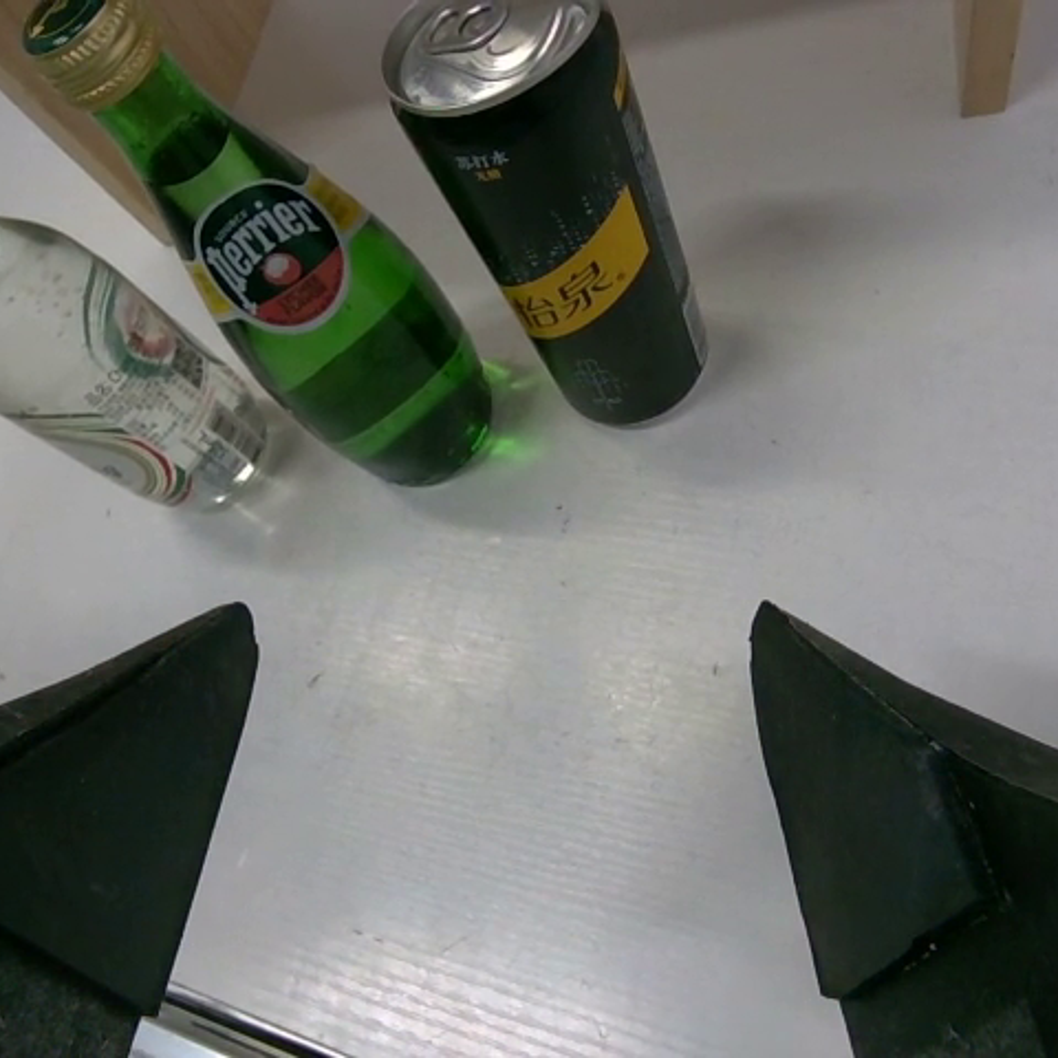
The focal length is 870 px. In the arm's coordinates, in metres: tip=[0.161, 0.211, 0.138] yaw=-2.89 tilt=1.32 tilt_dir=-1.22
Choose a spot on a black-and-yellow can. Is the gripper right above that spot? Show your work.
Black-and-yellow can: at (565, 221)
Going straight down, the gripper lands at: (681, 759)
Offset right in the picture ≈ 0.002 m
Offset up in the picture ≈ 0.118 m
Picture right, in the arm's axes = (cos(yaw), sin(yaw)) = (cos(-2.89), sin(-2.89)) = (-0.969, -0.249)
Picture up, in the arm's axes = (-sin(yaw), cos(yaw)) = (0.249, -0.969)
Move = offset right × picture right + offset up × picture up = 0.002 × (-0.969, -0.249) + 0.118 × (0.249, -0.969) = (0.027, -0.115) m
New position = tip + move = (0.161, 0.211) + (0.027, -0.115) = (0.188, 0.096) m
Length of the move = √(0.027² + (-0.115)²) = 0.118 m
Lined up (within 0.02 m)? 0.118 ≥ 0.02, so no
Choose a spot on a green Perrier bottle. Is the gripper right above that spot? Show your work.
Green Perrier bottle: at (336, 309)
Going straight down, the gripper lands at: (681, 759)
Offset right in the picture ≈ -0.071 m
Offset up in the picture ≈ 0.117 m
Picture right, in the arm's axes = (cos(yaw), sin(yaw)) = (cos(-2.89), sin(-2.89)) = (-0.969, -0.249)
Picture up, in the arm's axes = (-sin(yaw), cos(yaw)) = (0.249, -0.969)
Move = offset right × picture right + offset up × picture up = -0.071 × (-0.969, -0.249) + 0.117 × (0.249, -0.969) = (0.098, -0.096) m
New position = tip + move = (0.161, 0.211) + (0.098, -0.096) = (0.259, 0.115) m
Length of the move = √(0.098² + (-0.096)²) = 0.137 m
Lined up (within 0.02 m)? 0.137 ≥ 0.02, so no
